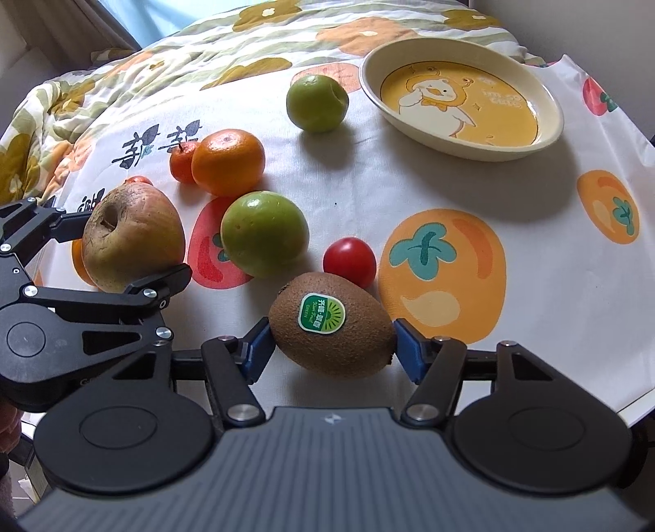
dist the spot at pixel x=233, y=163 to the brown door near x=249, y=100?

I can't tell, because I don't see any brown door.

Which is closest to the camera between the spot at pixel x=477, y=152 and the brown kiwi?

the brown kiwi

